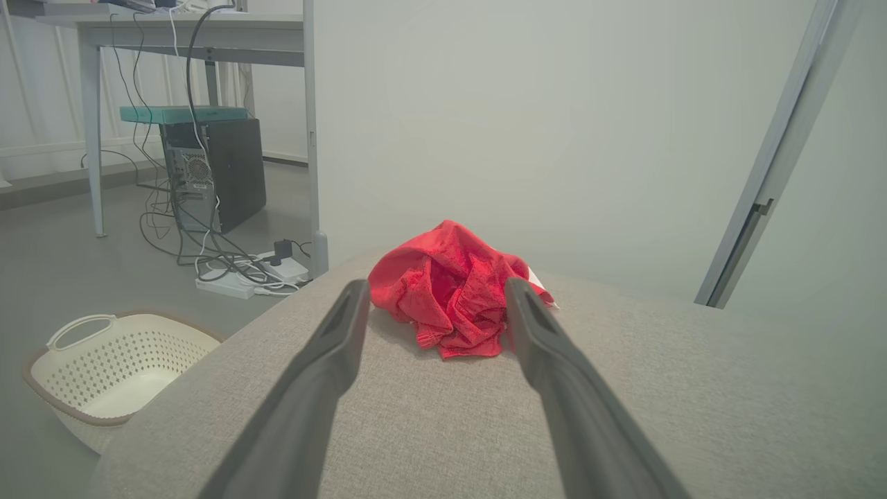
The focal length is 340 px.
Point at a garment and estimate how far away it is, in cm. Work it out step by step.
Pixel: (438, 278)
Opposite edges: (418, 342), (477, 237)
Span in the image = sqrt((477 - 418)^2 + (342 - 237)^2) = 120 px
True span ≈ 10.7 cm
Distance = focal length * true span / span in the image = 340 * 10.7 / 120 = 30.3 cm
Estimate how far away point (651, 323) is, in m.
0.400
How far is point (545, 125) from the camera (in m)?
0.698
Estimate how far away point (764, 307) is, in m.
0.720
